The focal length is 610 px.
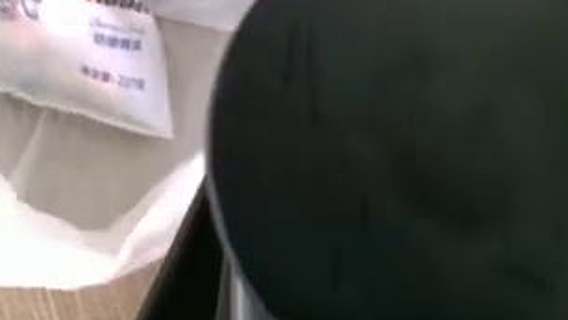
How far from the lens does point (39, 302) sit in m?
0.282

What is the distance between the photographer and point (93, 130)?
0.304 metres

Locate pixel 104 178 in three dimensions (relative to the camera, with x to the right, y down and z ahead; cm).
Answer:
(-8.7, 0.9, 29.2)

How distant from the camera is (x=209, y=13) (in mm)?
349

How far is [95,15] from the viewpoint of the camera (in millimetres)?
277

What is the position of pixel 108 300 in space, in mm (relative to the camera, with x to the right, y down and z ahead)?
(-86, 68, 289)

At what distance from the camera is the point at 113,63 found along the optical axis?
0.286 metres

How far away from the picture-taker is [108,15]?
10.94 inches

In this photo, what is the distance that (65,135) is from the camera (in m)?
0.301

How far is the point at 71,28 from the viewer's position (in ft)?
0.911

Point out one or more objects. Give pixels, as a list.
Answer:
- black pack (474, 141)
